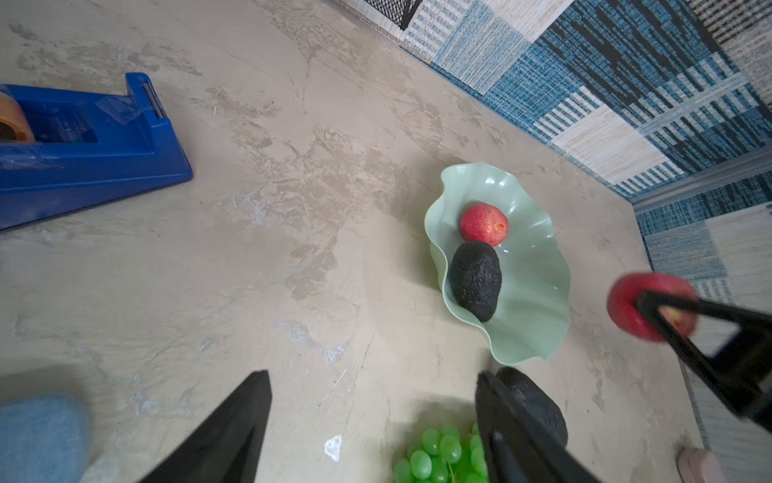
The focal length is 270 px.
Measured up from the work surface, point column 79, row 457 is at 0.024m.
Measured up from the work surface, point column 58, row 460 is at 0.029m.
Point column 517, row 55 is 0.077m above the work surface.
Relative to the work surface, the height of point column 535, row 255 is 0.039m.
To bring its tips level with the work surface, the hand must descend 0.168m.
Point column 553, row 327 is 0.057m above the work surface.
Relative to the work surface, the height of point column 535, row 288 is 0.033m.
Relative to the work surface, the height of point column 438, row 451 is 0.028m.
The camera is 0.263m above the work surface.
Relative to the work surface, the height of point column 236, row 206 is 0.000m.
